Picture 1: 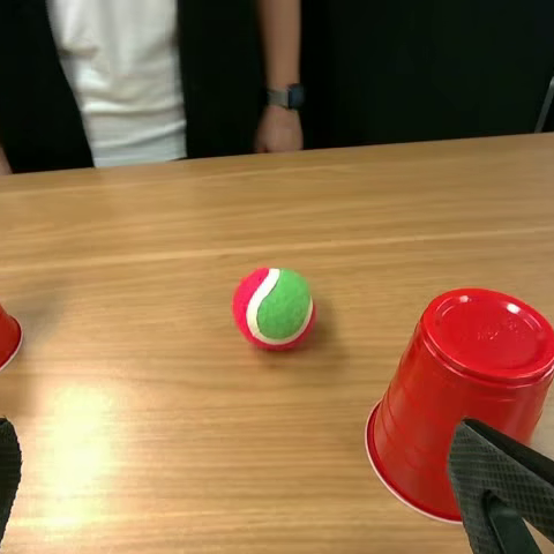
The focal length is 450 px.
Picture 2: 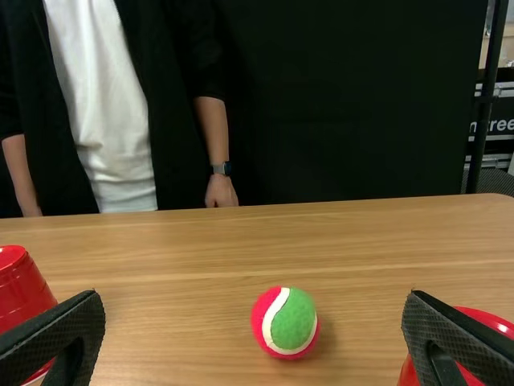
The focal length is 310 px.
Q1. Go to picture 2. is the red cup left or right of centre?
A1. left

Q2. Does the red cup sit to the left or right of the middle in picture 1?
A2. right

